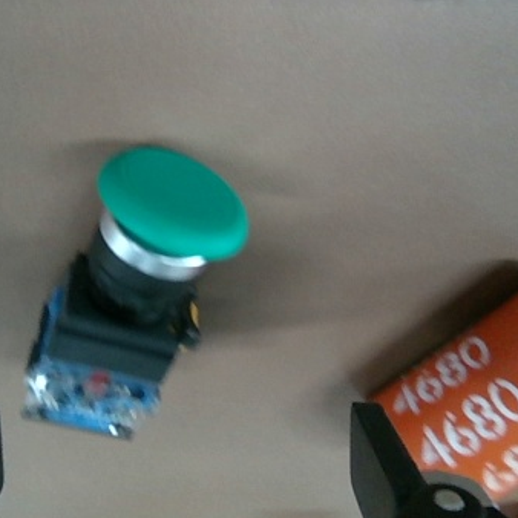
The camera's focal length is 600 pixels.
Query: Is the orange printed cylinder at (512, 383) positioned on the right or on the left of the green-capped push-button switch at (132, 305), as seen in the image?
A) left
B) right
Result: B
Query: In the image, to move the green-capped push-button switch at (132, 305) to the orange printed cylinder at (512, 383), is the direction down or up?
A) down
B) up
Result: A
